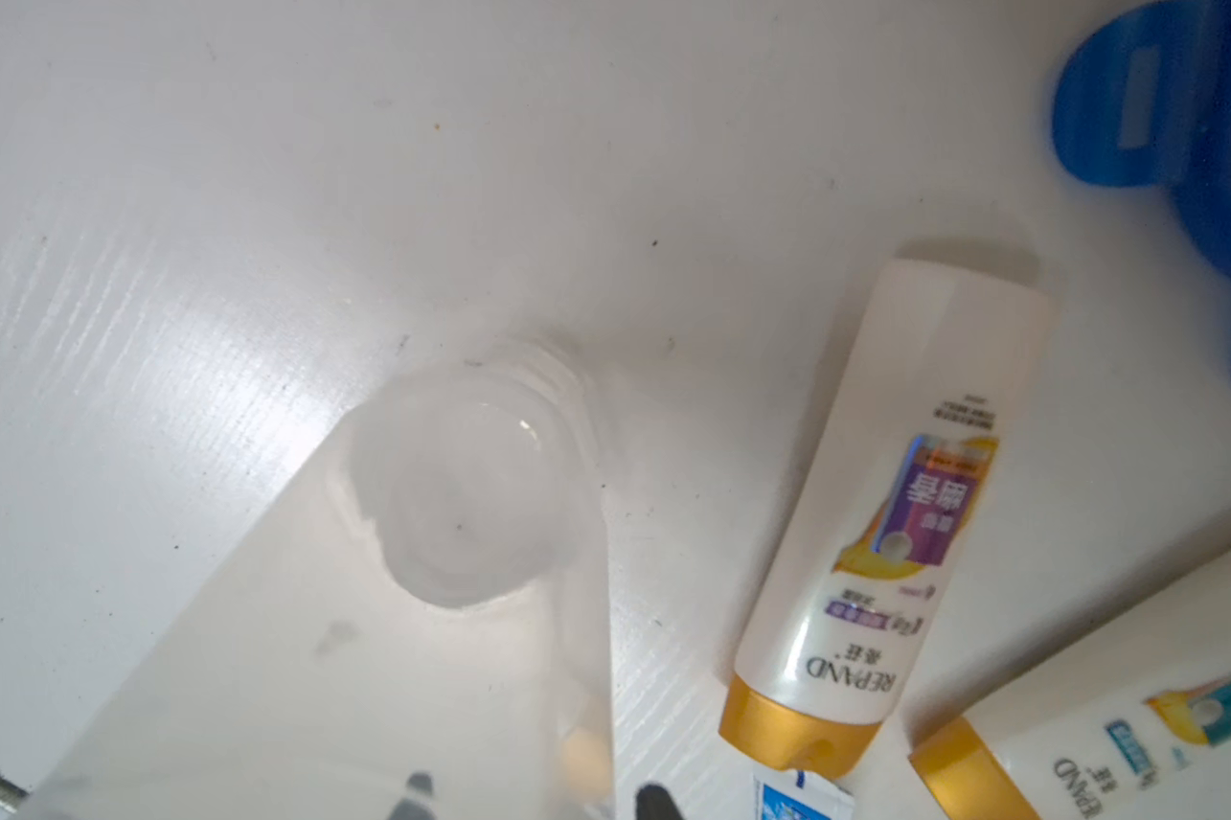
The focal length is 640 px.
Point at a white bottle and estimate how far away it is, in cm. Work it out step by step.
Pixel: (951, 331)
Edge pixels: (788, 768), (975, 273)
Size in pixels = √((975 − 788)² + (768 − 273)²) = 529 px
Real size ≈ 11.7 cm
Distance from the camera = focal length × real size / size in pixels = 640 × 11.7 / 529 = 14.2 cm
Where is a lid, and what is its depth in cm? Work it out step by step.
Pixel: (958, 766)
Edge pixels: (949, 816), (1007, 774)
Size in pixels = √((1007 − 949)² + (816 − 774)²) = 72 px
Real size ≈ 1.8 cm
Distance from the camera = focal length × real size / size in pixels = 640 × 1.8 / 72 = 16.0 cm
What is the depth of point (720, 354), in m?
0.16
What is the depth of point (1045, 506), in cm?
17.1
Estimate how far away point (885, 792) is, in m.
0.20
